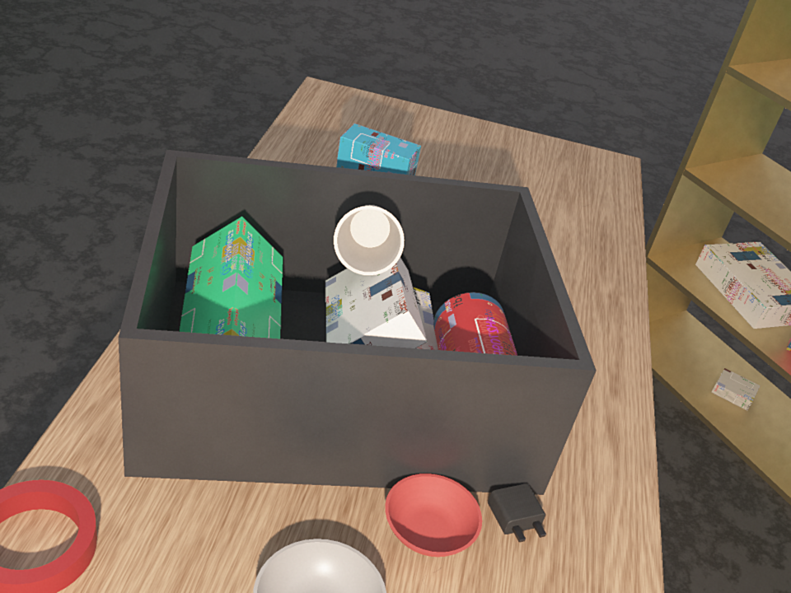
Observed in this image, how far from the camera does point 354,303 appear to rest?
83.5 cm

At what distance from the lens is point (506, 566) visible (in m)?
0.78

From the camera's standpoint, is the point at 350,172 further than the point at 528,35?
No

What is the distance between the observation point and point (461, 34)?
3604mm

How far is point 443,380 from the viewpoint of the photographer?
2.432ft

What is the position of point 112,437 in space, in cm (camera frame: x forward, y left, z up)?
(81.9, 26.9, -13.4)

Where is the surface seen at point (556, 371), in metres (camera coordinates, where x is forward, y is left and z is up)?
(0.744, -0.139, -0.064)

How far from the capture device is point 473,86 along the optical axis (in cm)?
320.6

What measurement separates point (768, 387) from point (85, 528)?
179.1 centimetres

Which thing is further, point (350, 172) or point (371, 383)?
point (350, 172)

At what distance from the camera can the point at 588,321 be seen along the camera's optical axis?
3.563ft

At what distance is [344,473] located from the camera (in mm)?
808

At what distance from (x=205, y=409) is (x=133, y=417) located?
61 millimetres

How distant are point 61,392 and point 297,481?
3.535 ft

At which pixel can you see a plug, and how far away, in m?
[517, 511], 0.803 m

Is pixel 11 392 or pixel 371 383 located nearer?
pixel 371 383

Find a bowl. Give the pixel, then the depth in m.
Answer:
(432, 515), 0.805 m

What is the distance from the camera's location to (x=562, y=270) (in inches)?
45.89

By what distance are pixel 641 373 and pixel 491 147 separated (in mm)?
532
